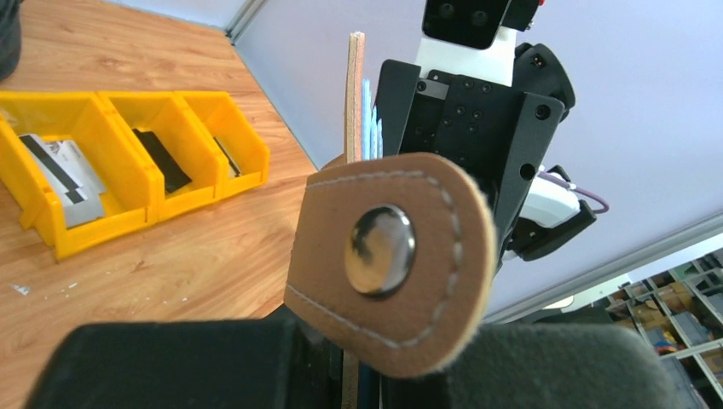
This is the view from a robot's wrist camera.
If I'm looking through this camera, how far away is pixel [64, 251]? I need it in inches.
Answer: 15.3 inches.
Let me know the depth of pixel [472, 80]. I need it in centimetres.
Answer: 19.6 centimetres.
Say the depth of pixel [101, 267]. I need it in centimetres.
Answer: 43.8 centimetres.
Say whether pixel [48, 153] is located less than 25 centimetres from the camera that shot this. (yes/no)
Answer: No.
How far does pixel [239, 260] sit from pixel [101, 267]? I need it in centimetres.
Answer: 19.4 centimetres.
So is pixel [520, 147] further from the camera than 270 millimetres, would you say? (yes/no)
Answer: No.
